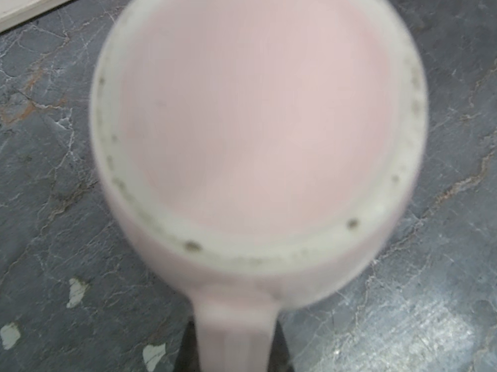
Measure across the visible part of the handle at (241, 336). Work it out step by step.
Physical span: about 1.3 cm
Edges: (196, 336), (272, 336)
Apparent span = 272 - 196 = 76 px
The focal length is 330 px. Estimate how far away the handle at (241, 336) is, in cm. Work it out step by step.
Depth = focal length * physical span / apparent span = 330 * 1.3 / 76 = 5.6 cm
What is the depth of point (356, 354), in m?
0.136
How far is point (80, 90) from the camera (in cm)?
16.6
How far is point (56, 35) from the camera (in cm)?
17.5
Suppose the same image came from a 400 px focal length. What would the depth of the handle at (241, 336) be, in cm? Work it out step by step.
Depth = focal length * physical span / apparent span = 400 * 1.3 / 76 = 6.8 cm
